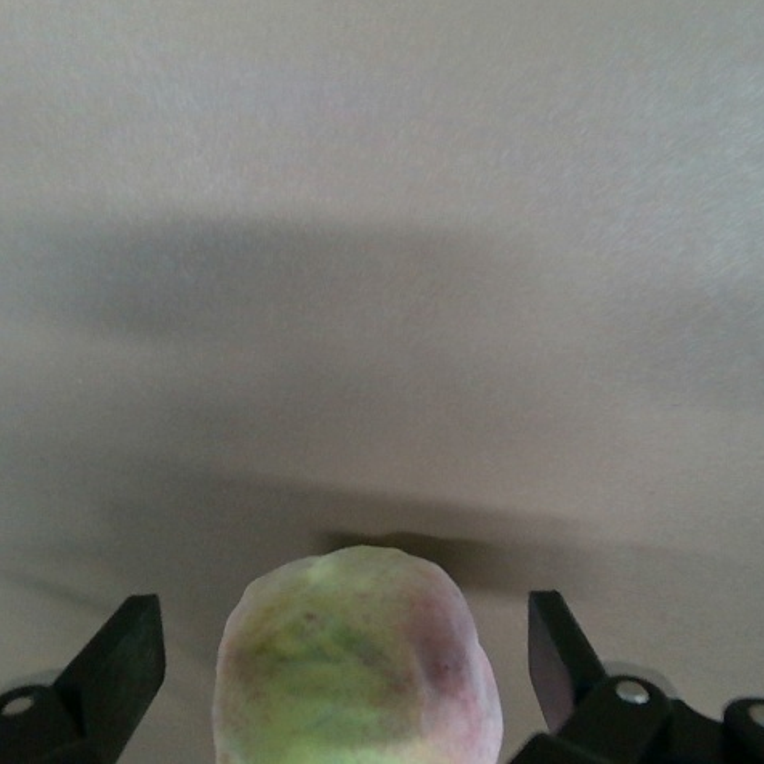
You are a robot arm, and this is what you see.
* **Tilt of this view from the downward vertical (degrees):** 17
